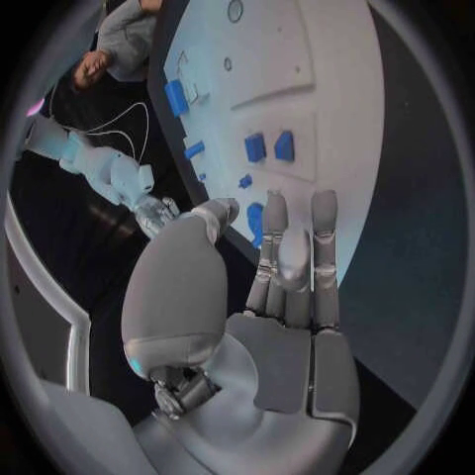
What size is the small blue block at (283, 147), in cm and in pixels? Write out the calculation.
True size: about 2.2 cm
Opposite edges: (283, 132), (284, 160)
Apparent size = sqrt((284 - 283)^2 + (160 - 132)^2) = 28 px
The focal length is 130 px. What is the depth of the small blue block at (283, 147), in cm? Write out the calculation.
Depth = focal length * true size / apparent size = 130 * 2.2 / 28 = 10.2 cm
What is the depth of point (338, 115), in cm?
6.5
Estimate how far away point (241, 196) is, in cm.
24.3
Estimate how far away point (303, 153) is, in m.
0.102
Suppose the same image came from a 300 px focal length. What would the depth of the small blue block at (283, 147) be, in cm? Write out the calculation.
Depth = focal length * true size / apparent size = 300 * 2.2 / 28 = 23.6 cm
